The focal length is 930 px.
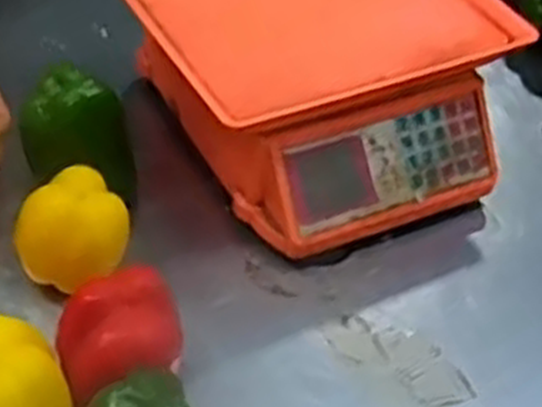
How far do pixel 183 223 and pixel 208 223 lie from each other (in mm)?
21

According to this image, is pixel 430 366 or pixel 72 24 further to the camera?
pixel 72 24

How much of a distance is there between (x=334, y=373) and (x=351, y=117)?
202 mm

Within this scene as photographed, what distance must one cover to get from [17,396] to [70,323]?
73mm

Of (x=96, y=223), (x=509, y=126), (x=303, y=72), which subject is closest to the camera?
(x=96, y=223)

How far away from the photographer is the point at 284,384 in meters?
0.660

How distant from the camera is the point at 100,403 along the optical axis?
0.514 meters

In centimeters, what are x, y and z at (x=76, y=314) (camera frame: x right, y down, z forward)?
(-12.4, 7.1, 58.5)

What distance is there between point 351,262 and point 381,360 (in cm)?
10.5

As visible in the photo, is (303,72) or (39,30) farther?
(39,30)

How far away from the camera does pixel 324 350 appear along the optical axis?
2.259 feet

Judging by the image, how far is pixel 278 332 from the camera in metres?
0.691

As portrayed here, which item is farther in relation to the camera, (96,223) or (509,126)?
(509,126)

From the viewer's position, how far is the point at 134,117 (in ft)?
2.825

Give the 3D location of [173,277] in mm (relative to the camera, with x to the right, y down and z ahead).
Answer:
(-76, 58, 722)

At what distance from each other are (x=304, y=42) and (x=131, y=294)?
288 mm

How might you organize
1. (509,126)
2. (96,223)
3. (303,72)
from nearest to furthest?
(96,223), (303,72), (509,126)

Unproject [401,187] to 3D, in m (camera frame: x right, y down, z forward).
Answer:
(0.106, -0.012, 0.762)

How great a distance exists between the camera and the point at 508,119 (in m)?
0.906

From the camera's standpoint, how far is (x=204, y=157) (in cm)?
79.8

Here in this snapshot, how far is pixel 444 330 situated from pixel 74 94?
33.3cm

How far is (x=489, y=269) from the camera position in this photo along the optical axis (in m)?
0.764

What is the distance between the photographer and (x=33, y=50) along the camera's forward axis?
0.897 m
